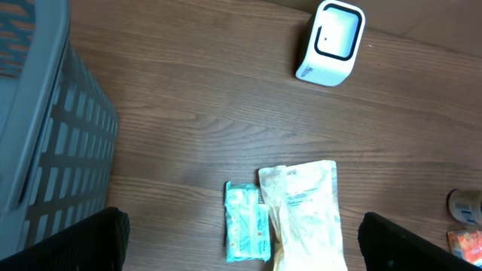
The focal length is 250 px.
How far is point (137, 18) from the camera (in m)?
0.440
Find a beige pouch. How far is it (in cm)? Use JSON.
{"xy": [306, 214], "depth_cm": 40.9}
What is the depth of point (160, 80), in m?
0.429
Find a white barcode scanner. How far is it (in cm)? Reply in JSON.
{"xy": [330, 41], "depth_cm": 41.7}
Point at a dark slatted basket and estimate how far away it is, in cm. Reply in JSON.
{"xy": [52, 143], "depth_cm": 17.9}
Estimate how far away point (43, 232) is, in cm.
18.4
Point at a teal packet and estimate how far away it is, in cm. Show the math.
Position in the image: (247, 231)
Edge pixels: (225, 222), (268, 220)
Size in pixels = √((268 − 225)² + (222 − 220)²) = 43 px
True size ≈ 7.0 cm
Depth = focal length × true size / size in pixels = 250 × 7.0 / 43 = 40.7 cm
